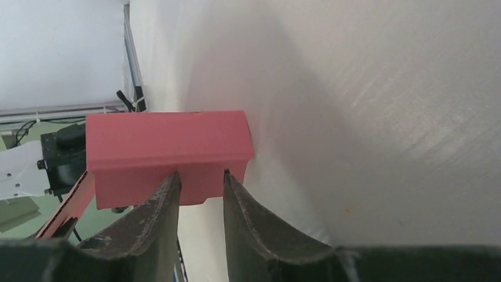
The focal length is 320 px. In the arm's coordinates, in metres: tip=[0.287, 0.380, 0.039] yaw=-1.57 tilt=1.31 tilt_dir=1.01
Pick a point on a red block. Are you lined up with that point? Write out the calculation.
Red block: pixel (143, 144)
Going straight down, the gripper lands at: (259, 172)
Offset right in the image ≈ -0.013 m
Offset up in the image ≈ 0.016 m
Image right, in the arm's axes = (cos(yaw), sin(yaw)) = (cos(-1.57), sin(-1.57)) = (0.001, -1.000)
Image up, in the arm's axes = (-sin(yaw), cos(yaw)) = (1.000, 0.001)
Move = offset right × image right + offset up × image up = -0.013 × (0.001, -1.000) + 0.016 × (1.000, 0.001) = (0.016, 0.013) m
Target = tip + move = (0.287, 0.380) + (0.016, 0.013) = (0.303, 0.393) m
Length of the move = √(0.016² + 0.013²) = 0.021 m
Lined up (within 0.02 m)? 0.021 ≥ 0.02, so no
